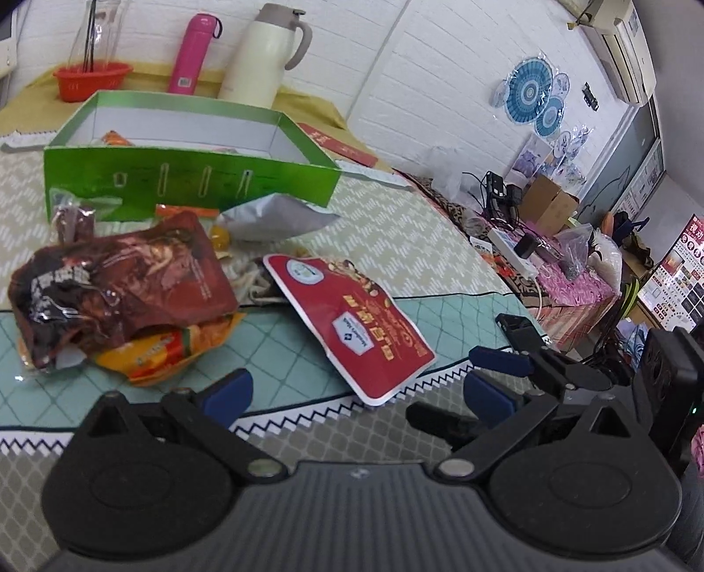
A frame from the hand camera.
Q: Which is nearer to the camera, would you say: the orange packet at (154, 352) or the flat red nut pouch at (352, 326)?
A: orange packet
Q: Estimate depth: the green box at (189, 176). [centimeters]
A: 23.1
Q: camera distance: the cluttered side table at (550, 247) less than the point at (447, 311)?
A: no
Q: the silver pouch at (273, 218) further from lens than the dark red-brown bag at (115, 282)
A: yes
